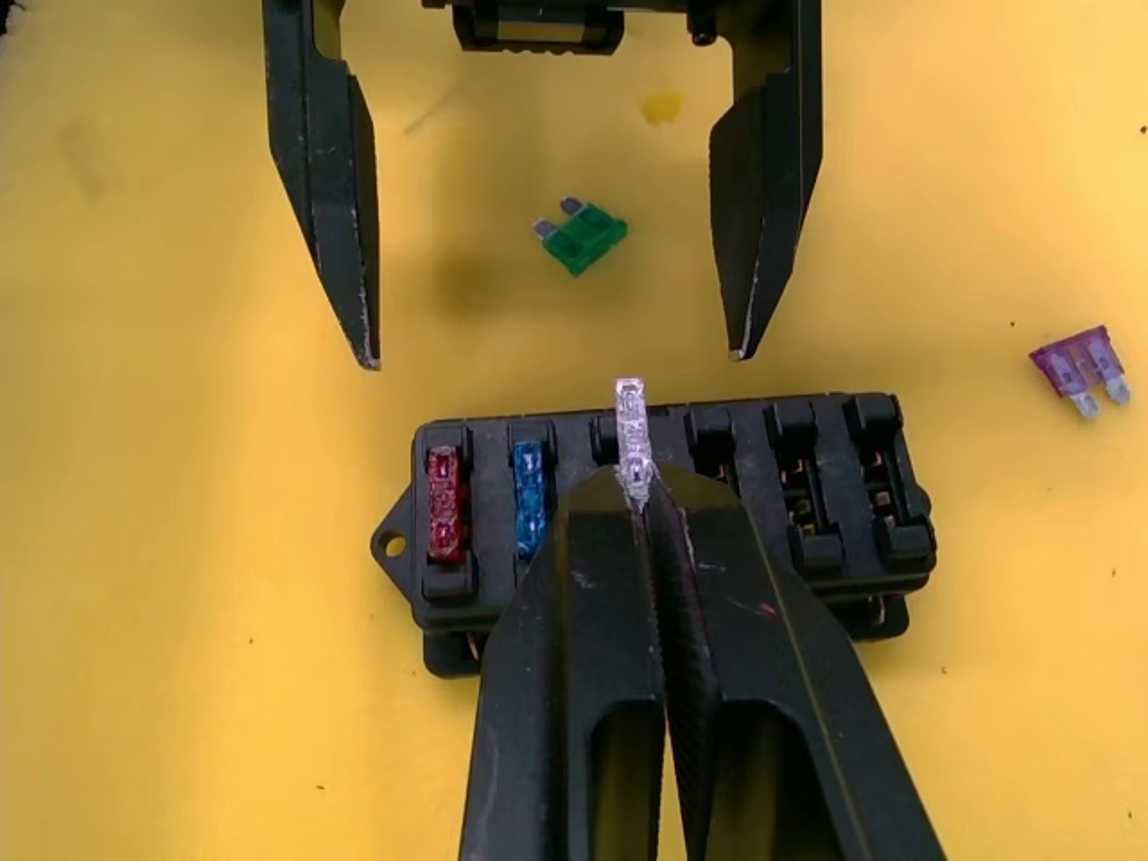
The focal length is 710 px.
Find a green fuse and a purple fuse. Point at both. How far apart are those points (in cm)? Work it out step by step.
Green fuse: at (583, 235), depth ≈ 17.5 cm
Purple fuse: at (1080, 372), depth ≈ 16.3 cm
Offset in the image plane ≈ 12.2 cm
Depth offset = 17.5 − 16.3 = 1.2 cm
Straight-line distance = √(offset in the image plane² + depth offset²) = √(12.2² + 1.2²) = 12.3 cm
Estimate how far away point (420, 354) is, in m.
0.16
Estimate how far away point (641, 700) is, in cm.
5.8
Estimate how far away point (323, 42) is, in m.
0.12
